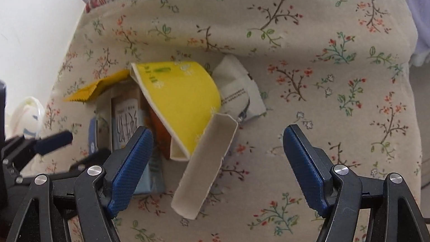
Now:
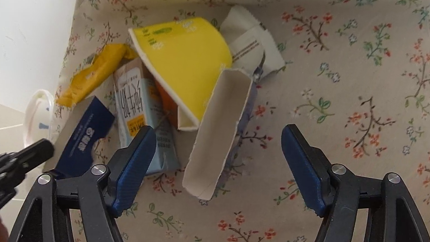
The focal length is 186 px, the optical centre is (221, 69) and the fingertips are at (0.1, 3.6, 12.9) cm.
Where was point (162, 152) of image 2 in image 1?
[152, 176]
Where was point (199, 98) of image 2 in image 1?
[191, 134]
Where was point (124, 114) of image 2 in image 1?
[118, 139]
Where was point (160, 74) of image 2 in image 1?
[158, 108]
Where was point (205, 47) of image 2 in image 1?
[199, 91]
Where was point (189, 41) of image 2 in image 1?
[186, 84]
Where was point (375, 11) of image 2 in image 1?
[352, 68]
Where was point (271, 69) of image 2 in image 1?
[253, 114]
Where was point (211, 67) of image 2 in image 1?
[202, 109]
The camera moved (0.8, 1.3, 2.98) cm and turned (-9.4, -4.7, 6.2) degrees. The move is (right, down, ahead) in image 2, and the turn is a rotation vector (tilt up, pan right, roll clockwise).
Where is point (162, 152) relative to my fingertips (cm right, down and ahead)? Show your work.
Same point in image 1: (152, 176)
Lens distortion: too large to triangulate
Depth ≈ 16.3 cm
Right of the camera ≈ -5.8 cm
Down from the camera ≈ 8.1 cm
From the fingertips = (right, down, depth) - fingertips = (-5.8, 8.1, 16.3) - (0.1, 3.6, 12.9) = (-5.9, 4.5, 3.4) cm
Between the fingers? no
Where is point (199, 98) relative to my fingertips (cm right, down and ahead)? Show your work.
Same point in image 1: (191, 134)
Lens distortion: too large to triangulate
Depth ≈ 14.0 cm
Right of the camera = (x - centre x) × depth / focal length = (199 - 221) × 14.0 / 186 = -1.7 cm
Down from the camera = (y - centre y) × depth / focal length = (98 - 69) × 14.0 / 186 = 2.2 cm
From the fingertips = (right, down, depth) - fingertips = (-1.7, 2.2, 14.0) - (0.1, 3.6, 12.9) = (-1.8, -1.4, 1.1) cm
Between the fingers? maybe
